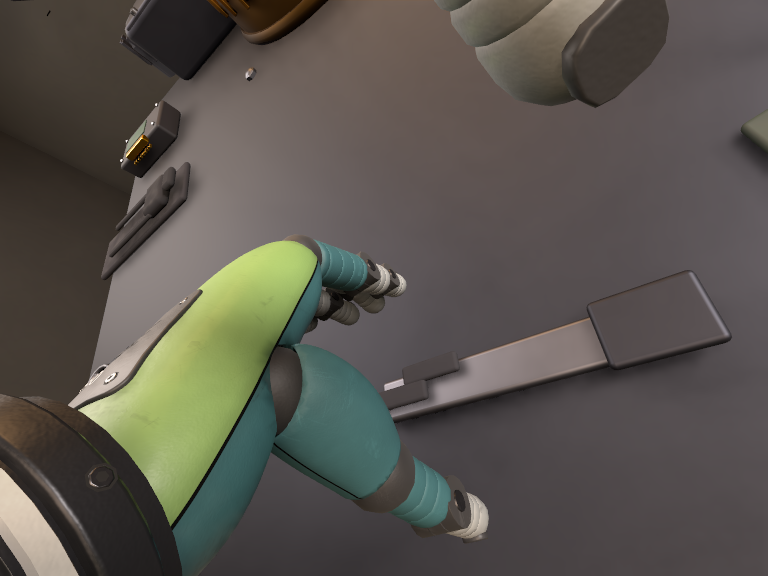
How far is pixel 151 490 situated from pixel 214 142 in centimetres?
89.9

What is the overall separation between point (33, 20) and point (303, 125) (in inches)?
70.82

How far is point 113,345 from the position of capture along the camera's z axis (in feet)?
2.515

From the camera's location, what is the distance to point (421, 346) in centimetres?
33.8

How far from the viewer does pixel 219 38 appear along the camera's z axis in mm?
1058

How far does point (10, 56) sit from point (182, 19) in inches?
50.29

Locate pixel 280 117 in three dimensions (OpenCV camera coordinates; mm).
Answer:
(-177, -292, 678)

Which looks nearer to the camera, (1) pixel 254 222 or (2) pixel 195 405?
(2) pixel 195 405

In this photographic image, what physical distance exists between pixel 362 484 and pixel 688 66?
0.358 meters

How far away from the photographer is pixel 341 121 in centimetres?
55.1

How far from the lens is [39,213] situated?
6.035ft

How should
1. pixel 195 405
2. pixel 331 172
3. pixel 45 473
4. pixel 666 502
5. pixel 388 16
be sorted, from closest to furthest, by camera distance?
1. pixel 45 473
2. pixel 195 405
3. pixel 666 502
4. pixel 331 172
5. pixel 388 16

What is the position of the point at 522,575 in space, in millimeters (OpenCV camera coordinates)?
(83, 172, 237)

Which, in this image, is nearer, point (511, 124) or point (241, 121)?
point (511, 124)

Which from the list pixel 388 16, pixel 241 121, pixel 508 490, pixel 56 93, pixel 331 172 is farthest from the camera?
pixel 56 93

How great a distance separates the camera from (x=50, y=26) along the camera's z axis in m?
1.611

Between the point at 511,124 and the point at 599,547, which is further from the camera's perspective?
the point at 511,124

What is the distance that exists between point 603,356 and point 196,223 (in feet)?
2.320

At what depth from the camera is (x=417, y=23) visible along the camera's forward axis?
0.524 m

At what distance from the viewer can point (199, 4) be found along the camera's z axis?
98.9 cm

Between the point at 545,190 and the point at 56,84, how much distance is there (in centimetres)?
232.3

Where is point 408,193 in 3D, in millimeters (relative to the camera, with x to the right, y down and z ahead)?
(26, -99, 417)

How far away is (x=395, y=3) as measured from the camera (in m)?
0.579
